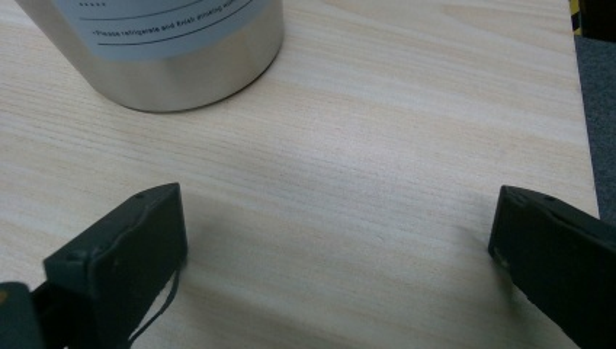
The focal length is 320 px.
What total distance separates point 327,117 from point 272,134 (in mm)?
22

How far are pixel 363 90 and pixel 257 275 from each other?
0.080m

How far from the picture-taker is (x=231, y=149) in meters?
0.114

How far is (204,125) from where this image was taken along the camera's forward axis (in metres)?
0.119

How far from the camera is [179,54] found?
0.098 metres

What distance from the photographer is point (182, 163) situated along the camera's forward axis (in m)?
0.112

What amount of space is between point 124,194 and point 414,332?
0.331ft

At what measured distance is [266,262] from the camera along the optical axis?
0.315 ft

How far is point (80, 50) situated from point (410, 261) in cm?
12.0

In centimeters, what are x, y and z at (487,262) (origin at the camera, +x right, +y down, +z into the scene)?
(5.5, 2.7, 9.5)

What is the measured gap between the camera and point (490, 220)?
10.1cm

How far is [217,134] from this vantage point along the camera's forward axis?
0.117m

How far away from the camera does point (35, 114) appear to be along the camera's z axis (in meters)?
0.122

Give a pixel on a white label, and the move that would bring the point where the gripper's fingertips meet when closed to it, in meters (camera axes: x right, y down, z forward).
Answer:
[166, 44], offset (-0.051, -0.045, -0.019)

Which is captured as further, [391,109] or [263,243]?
[391,109]

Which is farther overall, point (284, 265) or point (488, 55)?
point (488, 55)

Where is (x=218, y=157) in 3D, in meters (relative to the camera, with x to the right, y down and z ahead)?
(-0.032, -0.006, 0.112)
